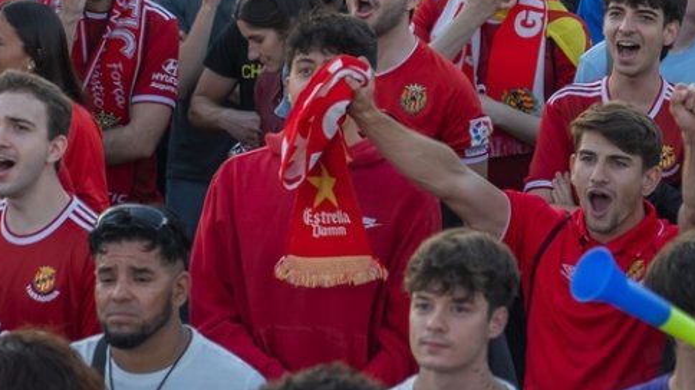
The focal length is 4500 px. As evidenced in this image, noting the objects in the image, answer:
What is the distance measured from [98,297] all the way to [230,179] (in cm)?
99

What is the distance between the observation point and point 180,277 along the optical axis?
39.0 ft

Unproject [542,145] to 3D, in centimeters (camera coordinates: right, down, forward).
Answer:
(60, -15, 1392)

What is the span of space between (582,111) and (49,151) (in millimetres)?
1896

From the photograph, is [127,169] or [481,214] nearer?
[481,214]

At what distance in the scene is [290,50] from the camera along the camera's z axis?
42.2 feet

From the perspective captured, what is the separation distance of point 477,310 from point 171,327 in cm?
124

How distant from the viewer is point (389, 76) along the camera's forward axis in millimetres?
14383

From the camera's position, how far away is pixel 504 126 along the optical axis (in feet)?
50.6

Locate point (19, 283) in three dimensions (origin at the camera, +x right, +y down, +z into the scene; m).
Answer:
(-0.92, 0.25, 12.62)

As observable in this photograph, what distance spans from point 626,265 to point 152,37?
4.23 meters

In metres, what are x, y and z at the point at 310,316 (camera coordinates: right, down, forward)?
(-0.10, 0.33, 12.36)

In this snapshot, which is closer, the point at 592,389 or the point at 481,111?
the point at 592,389

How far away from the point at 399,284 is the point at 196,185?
14.0 feet

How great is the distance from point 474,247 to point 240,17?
4426 mm

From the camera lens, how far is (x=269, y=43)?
49.4ft

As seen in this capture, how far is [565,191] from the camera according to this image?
43.8 feet

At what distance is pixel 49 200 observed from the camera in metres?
12.8

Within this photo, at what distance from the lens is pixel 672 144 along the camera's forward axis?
1407cm

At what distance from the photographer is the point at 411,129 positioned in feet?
41.8

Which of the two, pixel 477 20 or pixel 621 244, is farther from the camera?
pixel 477 20
